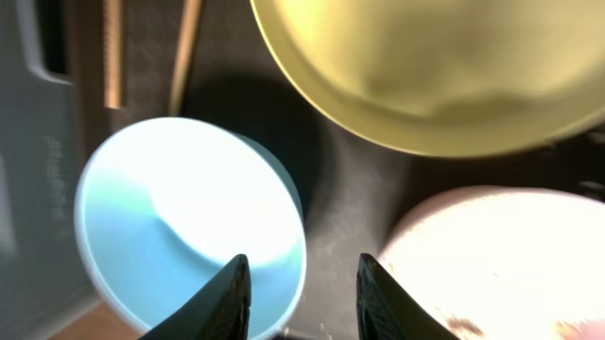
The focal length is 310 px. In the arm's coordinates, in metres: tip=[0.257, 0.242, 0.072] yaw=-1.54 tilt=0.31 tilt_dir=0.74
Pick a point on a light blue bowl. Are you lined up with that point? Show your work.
Light blue bowl: at (147, 270)
Going straight down, the gripper lands at: (330, 201)
Gap right in the image ≈ -0.105 m
Gap up in the image ≈ -0.044 m
Image right, in the arm's axes = (cos(yaw), sin(yaw)) = (cos(-1.54), sin(-1.54)) = (0.031, -1.000)
Image up, in the arm's axes = (-sin(yaw), cos(yaw)) = (1.000, 0.031)
Move = gap right * image right + gap up * image up = -0.105 * (0.031, -1.000) + (-0.044) * (1.000, 0.031) = (-0.047, 0.104) m
Goal = tip + move = (0.257, 0.242) + (-0.047, 0.104) = (0.210, 0.346) m
Length of the move = sqrt((-0.047)^2 + 0.104^2) = 0.114 m
Lined up (within 0.02 m)? 0.114 >= 0.02, so no
